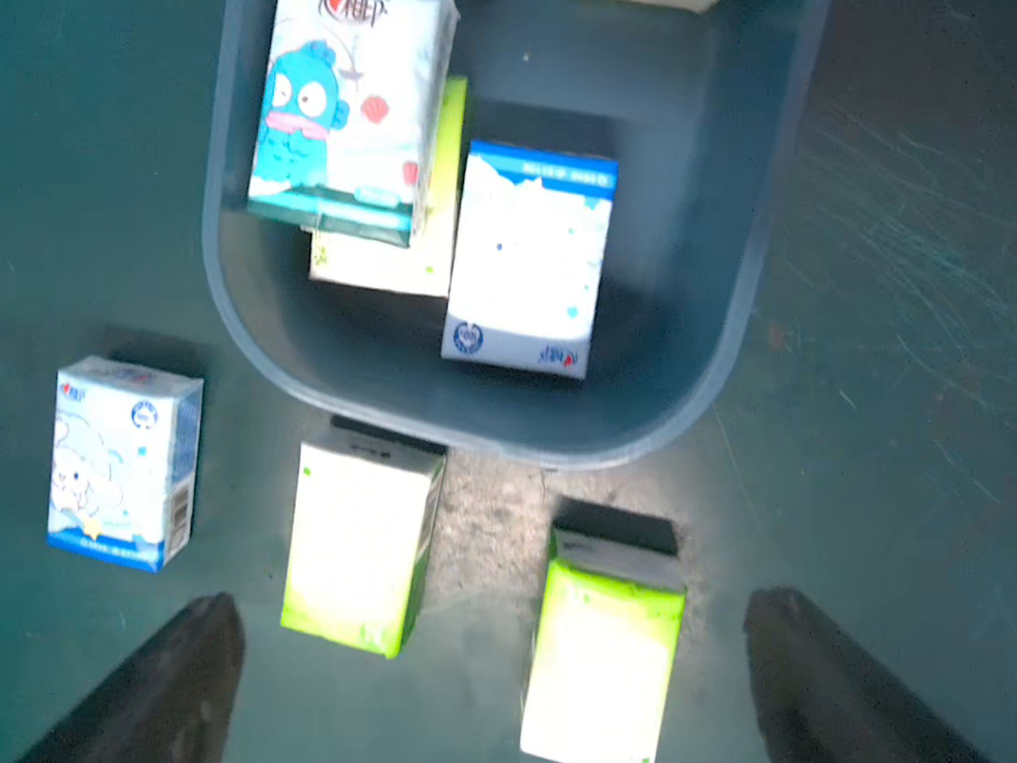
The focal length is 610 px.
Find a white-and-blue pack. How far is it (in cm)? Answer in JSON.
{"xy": [530, 258], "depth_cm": 21.8}
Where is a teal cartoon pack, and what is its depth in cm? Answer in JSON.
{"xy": [346, 107], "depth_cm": 19.0}
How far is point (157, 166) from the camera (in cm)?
25.9
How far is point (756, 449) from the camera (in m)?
0.24
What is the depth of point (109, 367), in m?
0.26
